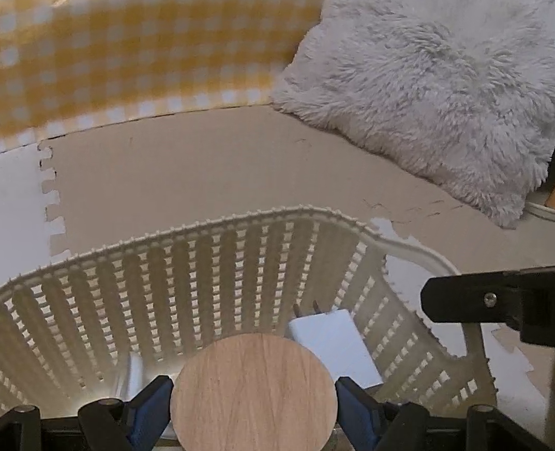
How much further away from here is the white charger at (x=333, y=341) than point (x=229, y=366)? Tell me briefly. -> Estimated 4.4 cm.
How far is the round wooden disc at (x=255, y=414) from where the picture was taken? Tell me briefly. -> 12.3 cm.
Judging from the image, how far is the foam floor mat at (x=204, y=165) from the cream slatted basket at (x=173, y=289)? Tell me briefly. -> About 23.6 cm, straight-line.
